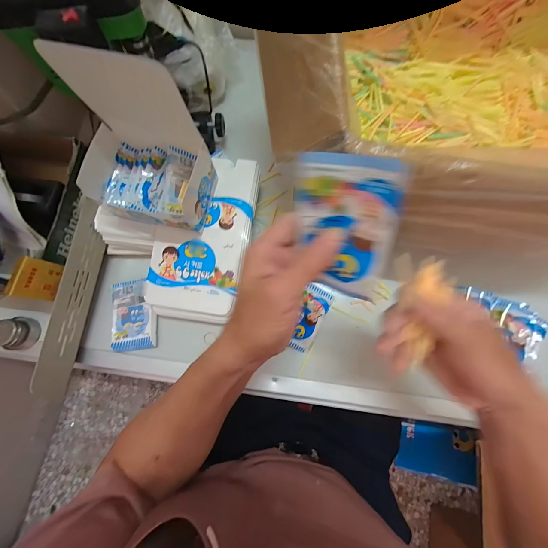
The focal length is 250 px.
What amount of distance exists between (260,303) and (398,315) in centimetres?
13.3

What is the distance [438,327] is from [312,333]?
0.678 ft

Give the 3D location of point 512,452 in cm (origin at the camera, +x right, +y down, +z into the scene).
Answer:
(21.1, 15.8, 22.2)

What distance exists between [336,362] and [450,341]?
226 mm

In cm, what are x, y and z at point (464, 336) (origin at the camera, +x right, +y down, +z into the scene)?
(15.5, 5.1, 20.4)

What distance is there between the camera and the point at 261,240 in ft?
0.68

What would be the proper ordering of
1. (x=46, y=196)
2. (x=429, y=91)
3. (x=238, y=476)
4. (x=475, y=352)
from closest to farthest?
1. (x=475, y=352)
2. (x=238, y=476)
3. (x=429, y=91)
4. (x=46, y=196)

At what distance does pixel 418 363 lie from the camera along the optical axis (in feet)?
0.79

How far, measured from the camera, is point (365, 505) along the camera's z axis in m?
0.28

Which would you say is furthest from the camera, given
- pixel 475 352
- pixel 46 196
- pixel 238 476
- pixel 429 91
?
pixel 46 196

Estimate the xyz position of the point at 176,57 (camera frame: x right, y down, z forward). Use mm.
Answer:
(-164, -364, 422)

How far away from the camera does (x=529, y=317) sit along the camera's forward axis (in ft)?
1.22

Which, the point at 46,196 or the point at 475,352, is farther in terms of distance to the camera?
the point at 46,196

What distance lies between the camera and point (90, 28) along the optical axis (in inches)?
11.17

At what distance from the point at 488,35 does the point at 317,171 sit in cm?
41.8

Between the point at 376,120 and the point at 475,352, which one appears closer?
the point at 475,352

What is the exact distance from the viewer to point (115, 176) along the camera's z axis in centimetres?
36.5

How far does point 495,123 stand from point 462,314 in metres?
0.29

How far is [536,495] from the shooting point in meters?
0.21

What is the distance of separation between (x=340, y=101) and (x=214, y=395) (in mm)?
287

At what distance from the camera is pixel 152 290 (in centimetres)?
39.2

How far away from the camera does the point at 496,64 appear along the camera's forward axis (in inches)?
13.41

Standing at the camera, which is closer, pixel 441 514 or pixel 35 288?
pixel 35 288
